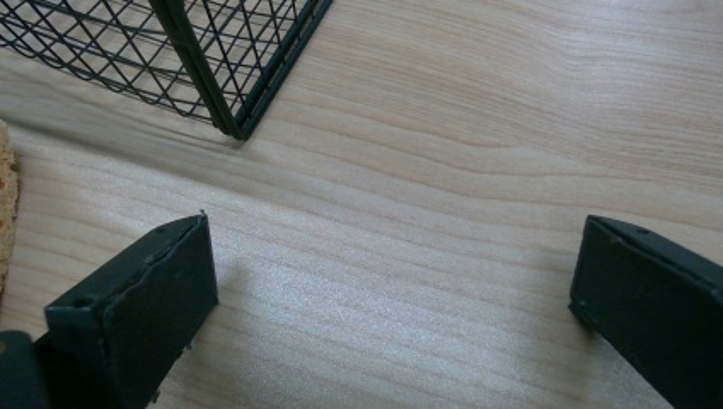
**Question:** What's the depth of point <399, 285> in this frame? [cm] Leave out the unit.
**Answer:** 9.8

**Question:** What's the depth of point <589, 316> in this frame? [cm] Leave out the unit.
**Answer:** 8.1

**Question:** What's the depth of point <657, 207> in this frame? [cm] Leave out the unit.
**Answer:** 10.7

**Question:** What's the depth of point <195, 145> in this frame? [cm] Leave out the unit.
**Answer:** 11.9

**Question:** What's the depth of point <316, 40> in this frame? [cm] Leave out the unit.
**Answer:** 14.0

